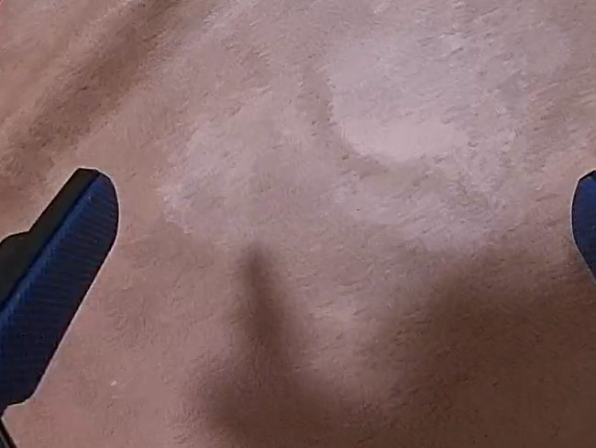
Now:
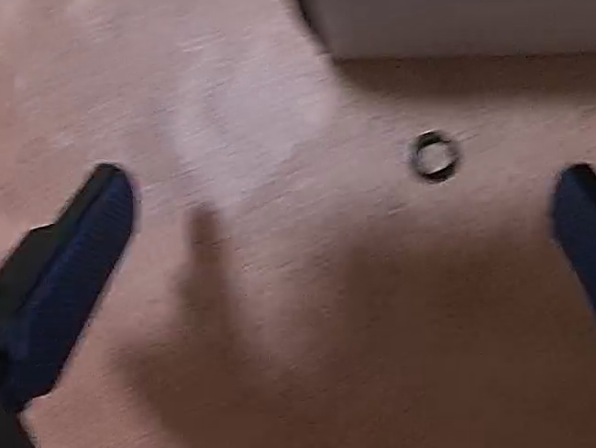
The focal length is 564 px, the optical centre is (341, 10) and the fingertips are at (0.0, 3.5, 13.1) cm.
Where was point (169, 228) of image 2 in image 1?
[567, 125]
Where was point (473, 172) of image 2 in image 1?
out of view
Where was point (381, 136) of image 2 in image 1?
out of view
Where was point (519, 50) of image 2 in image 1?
out of view
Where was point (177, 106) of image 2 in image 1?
[572, 15]
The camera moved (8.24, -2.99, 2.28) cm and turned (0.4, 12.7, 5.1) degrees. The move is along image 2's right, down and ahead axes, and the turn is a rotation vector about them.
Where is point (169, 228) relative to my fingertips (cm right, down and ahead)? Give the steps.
Same point in image 1: (567, 125)
Lens distortion: too large to triangulate
Depth by eye ≈ 14.5 cm
Right of the camera ≈ -4.9 cm
Down from the camera ≈ 6.1 cm
Offset = (right, down, depth) − fingertips = (-4.9, 6.1, 14.5) − (0.0, 3.5, 13.1) = (-4.9, 2.6, 1.4) cm
If I closed now, would that point be between the fingertips? no
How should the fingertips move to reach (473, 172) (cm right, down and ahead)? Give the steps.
Same point in image 1: out of view, so can't triangulate
Depth by eye ≈ 14.6 cm
Right of the camera ≈ 3.6 cm
Down from the camera ≈ 4.4 cm
Offset = (right, down, depth) − fingertips = (3.6, 4.4, 14.6) − (0.0, 3.5, 13.1) = (3.6, 0.9, 1.5) cm
If I closed now, would that point be between the fingertips? maybe
